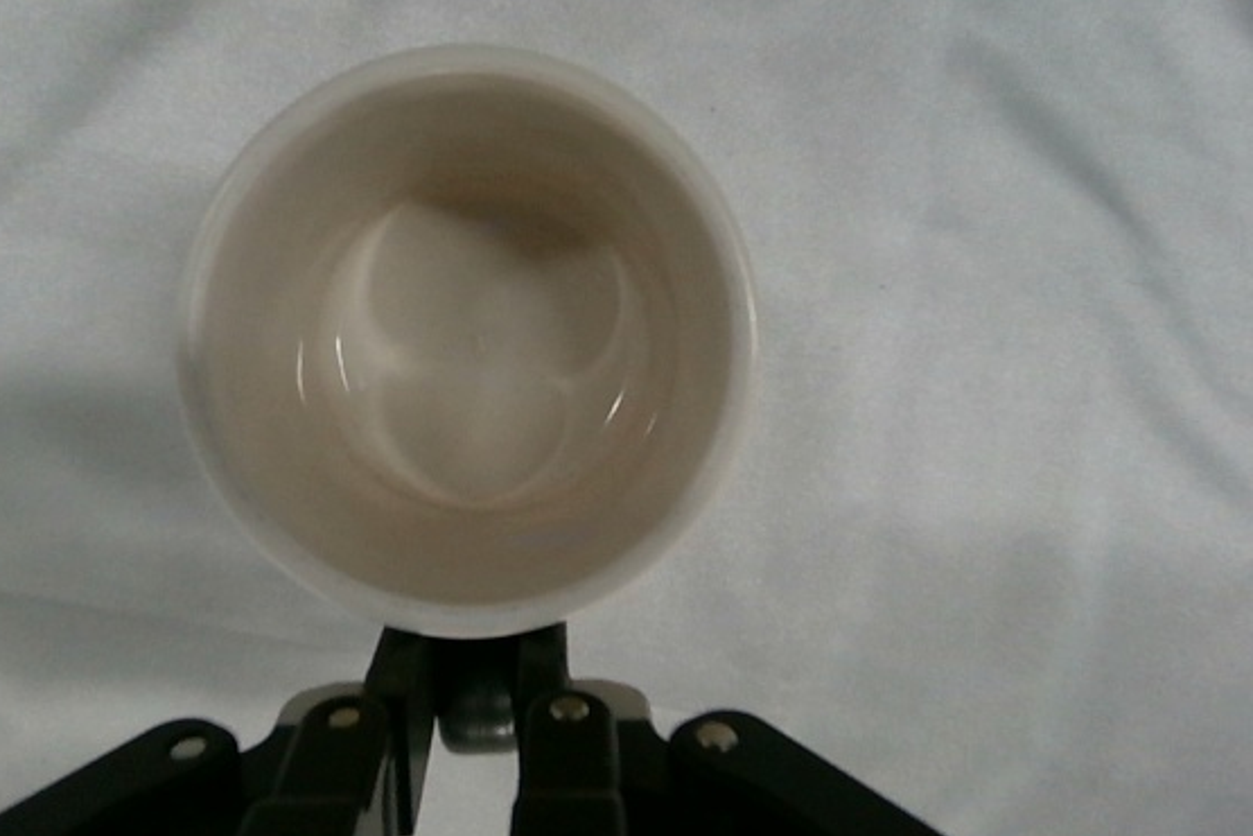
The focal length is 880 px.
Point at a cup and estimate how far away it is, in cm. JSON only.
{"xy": [468, 317], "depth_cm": 20.2}
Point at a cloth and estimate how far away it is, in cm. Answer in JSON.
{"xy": [940, 12], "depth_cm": 24.6}
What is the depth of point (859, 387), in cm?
24.0
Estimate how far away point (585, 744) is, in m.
0.110
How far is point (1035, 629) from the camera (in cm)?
23.5
